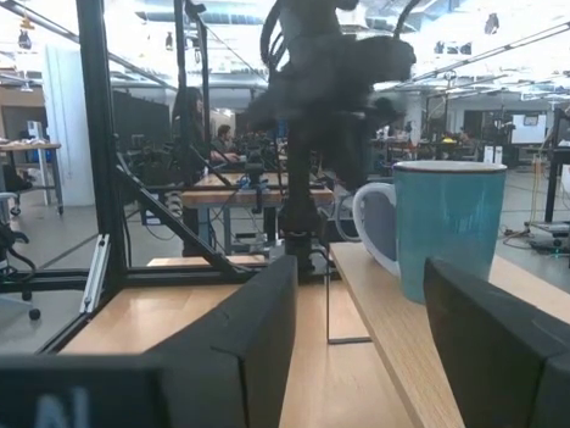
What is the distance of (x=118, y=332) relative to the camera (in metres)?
0.628

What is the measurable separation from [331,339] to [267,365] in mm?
526

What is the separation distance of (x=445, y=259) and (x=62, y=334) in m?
0.577

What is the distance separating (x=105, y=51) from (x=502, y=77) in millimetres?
5868

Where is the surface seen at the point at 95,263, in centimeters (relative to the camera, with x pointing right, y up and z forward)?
(-34.5, -9.2, 74.9)

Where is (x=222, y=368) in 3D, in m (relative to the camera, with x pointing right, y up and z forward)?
(-0.009, -0.022, 0.058)

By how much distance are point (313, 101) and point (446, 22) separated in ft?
19.499

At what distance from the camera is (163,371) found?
0.135 ft

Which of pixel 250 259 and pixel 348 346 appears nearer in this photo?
pixel 348 346

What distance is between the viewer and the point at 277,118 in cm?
35.2

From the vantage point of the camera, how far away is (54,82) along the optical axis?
16.984ft

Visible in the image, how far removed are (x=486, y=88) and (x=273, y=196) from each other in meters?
4.592

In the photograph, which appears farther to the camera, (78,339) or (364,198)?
(78,339)

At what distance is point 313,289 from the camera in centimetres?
77.3

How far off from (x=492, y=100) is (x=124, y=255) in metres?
5.809

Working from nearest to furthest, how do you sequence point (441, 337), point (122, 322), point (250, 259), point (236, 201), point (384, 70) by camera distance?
1. point (441, 337)
2. point (384, 70)
3. point (122, 322)
4. point (250, 259)
5. point (236, 201)

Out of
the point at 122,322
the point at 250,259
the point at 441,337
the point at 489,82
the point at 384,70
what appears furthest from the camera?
the point at 489,82

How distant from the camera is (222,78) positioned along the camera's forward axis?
488.9 centimetres

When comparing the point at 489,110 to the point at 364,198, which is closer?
the point at 364,198

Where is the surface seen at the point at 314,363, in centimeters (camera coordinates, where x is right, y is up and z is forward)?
(4.0, -19.8, 51.8)

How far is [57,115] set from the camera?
5210 millimetres

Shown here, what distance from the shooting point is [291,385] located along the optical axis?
474 mm

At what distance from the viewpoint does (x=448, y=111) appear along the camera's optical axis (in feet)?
17.782
